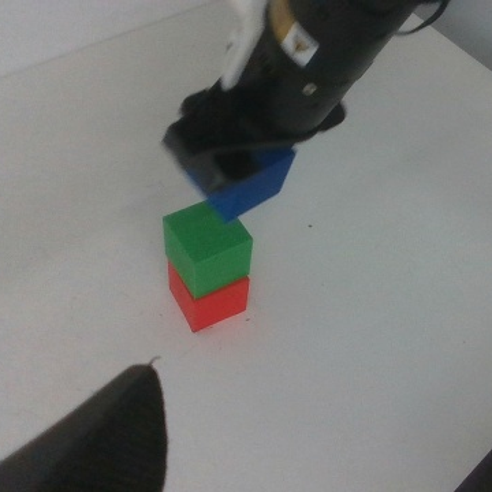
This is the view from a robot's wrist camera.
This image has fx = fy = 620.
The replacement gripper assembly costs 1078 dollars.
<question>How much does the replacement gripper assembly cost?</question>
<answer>The replacement gripper assembly costs 1078 dollars.</answer>
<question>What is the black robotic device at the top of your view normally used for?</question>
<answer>Gripping and moving objects.</answer>
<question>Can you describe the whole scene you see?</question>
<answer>A green cube sits on top of a red cube on a plain white surface. Above them, a black robotic gripper is holding a blue cube. Dark parts also show at the bottom left and bottom right edges of the view.</answer>
<question>Say how far the tool tip is from the red cube at column 212, row 301. (Unit: mm) A rough figure will do.</question>
<answer>394mm</answer>
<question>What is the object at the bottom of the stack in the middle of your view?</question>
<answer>It is a red cube.</answer>
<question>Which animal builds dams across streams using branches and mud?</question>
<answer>Beavers build dams across streams using branches and mud.</answer>
